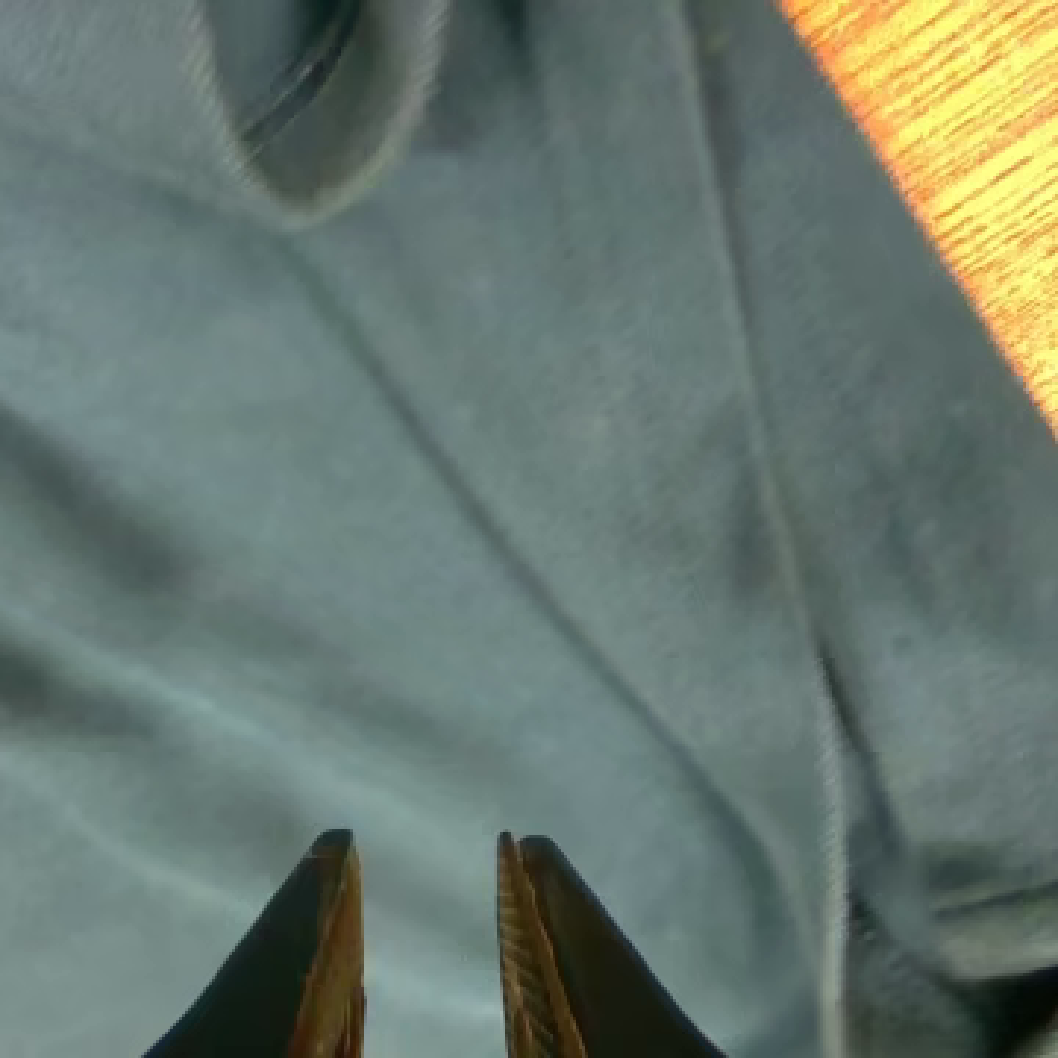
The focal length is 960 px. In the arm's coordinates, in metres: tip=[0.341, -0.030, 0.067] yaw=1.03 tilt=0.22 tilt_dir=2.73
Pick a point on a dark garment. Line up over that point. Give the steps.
Dark garment: at (239, 445)
Going straight down, the gripper lands at: (463, 637)
Gap right in the picture ≈ -0.038 m
Gap up in the picture ≈ 0.033 m
Picture right, in the arm's axes = (cos(yaw), sin(yaw)) = (cos(1.03), sin(1.03)) = (0.515, 0.857)
Picture up, in the arm's axes = (-sin(yaw), cos(yaw)) = (-0.857, 0.515)
Move = gap right * picture right + gap up * picture up = -0.038 * (0.515, 0.857) + 0.033 * (-0.857, 0.515) = (-0.048, -0.016) m
Goal = tip + move = (0.341, -0.030) + (-0.048, -0.016) = (0.293, -0.046) m
Length of the move = sqrt((-0.048)^2 + (-0.016)^2) = 0.051 m
Lined up before the move (within 0.02 m)? 0.051 >= 0.02, so no
